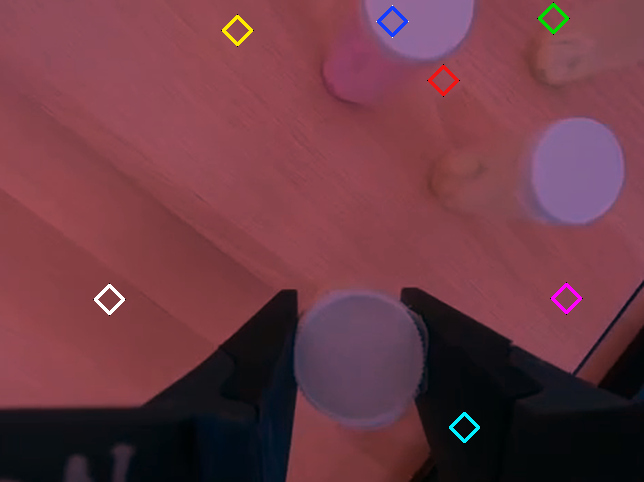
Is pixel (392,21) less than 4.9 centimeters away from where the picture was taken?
no
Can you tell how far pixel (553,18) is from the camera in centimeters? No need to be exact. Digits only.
17
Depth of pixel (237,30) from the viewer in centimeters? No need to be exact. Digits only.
15
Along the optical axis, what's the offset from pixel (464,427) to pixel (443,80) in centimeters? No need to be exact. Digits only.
9
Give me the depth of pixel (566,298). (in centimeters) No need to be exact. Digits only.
19
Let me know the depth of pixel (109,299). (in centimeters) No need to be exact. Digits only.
20
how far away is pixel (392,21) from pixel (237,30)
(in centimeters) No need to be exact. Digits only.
7
